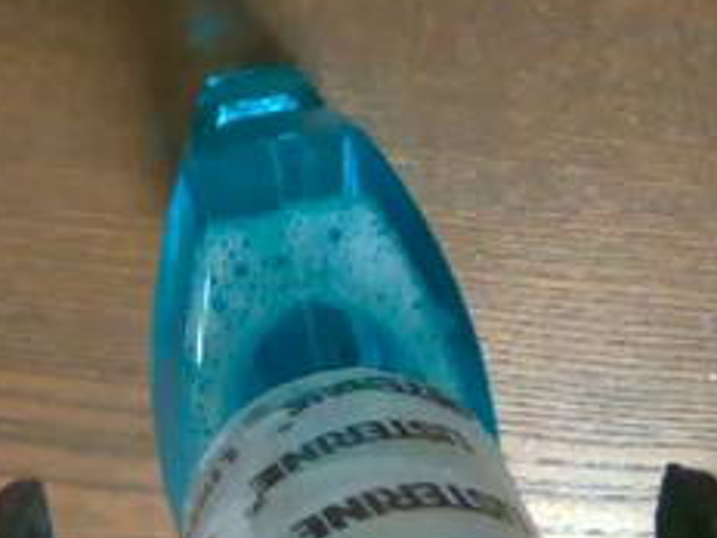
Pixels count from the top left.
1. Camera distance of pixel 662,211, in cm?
I'd say 25.1 cm.
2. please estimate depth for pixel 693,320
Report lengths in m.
Roughly 0.259 m from the viewpoint.
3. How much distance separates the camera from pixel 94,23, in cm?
Around 22.4 cm.
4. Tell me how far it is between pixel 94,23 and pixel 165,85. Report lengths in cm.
They're about 2.1 cm apart.
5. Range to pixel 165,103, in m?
Depth: 0.230 m.
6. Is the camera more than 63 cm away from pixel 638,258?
Nope
